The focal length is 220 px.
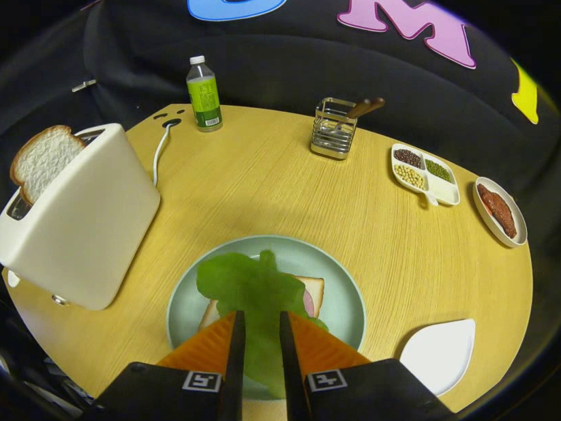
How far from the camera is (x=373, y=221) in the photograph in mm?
321

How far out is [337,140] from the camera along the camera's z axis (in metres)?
0.392

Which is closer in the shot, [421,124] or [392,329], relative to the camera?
[392,329]

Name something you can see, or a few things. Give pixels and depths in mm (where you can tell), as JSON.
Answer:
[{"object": "wire utensil holder", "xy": [335, 130]}, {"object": "white tray", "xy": [440, 354]}, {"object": "green-labelled bottle", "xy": [204, 95], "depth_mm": 395}, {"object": "bread slice", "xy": [312, 289], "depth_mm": 220}, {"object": "pale green plate", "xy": [341, 272], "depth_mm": 226}, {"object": "cream toaster", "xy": [85, 218], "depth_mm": 159}]

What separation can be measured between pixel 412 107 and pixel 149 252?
68.6 centimetres

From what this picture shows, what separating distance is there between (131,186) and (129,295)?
0.159 meters

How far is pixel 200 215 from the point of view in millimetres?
311

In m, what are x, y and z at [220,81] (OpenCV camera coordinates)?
(-0.173, -0.460, 0.563)

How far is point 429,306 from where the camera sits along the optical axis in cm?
22.5

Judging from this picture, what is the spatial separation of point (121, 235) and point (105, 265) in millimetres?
48

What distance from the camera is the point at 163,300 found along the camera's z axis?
0.219 m

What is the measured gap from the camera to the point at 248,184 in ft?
1.183

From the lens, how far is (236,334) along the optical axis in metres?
0.103

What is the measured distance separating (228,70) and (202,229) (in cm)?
56.1

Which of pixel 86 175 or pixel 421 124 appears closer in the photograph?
pixel 86 175

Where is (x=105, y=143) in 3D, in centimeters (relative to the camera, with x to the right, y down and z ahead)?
(-18.2, -8.7, 17.4)

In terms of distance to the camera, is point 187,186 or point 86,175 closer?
point 86,175

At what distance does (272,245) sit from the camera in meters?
0.251
